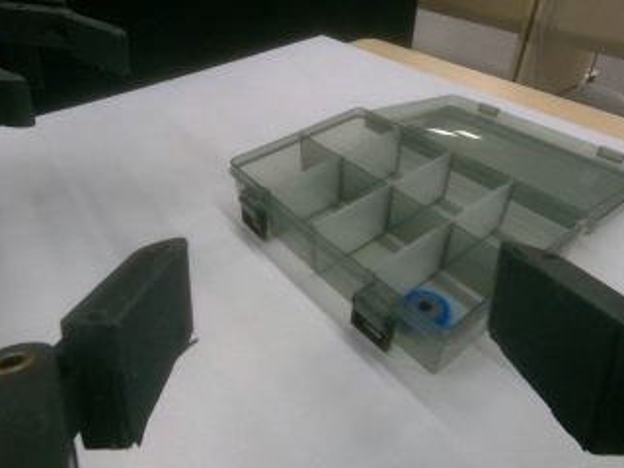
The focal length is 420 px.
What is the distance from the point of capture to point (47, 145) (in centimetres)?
40.4

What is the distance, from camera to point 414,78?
49.3 cm

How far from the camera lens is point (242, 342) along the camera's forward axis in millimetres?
233

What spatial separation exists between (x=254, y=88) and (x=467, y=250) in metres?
0.338

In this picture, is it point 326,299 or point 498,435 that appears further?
point 326,299

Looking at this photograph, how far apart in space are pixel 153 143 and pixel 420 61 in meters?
0.386

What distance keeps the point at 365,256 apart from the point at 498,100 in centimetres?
28.0

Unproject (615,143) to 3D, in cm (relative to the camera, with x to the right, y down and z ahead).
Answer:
(26.5, -7.9, 37.4)

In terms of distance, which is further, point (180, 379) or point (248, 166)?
point (248, 166)

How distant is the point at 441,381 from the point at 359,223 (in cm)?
10.4

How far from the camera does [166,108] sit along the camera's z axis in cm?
45.6

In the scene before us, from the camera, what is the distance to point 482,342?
22.9cm

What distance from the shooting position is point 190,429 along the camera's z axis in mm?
197

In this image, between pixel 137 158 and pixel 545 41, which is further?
pixel 545 41

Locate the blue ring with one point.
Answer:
(428, 309)

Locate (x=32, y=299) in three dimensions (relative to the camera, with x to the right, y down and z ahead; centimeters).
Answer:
(-17.7, 4.1, 26.1)

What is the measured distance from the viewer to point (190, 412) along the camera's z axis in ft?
0.668

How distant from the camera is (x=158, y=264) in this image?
0.238ft

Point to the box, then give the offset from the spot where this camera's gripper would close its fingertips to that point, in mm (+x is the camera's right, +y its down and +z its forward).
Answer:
(396, 205), offset (49, -27, 162)
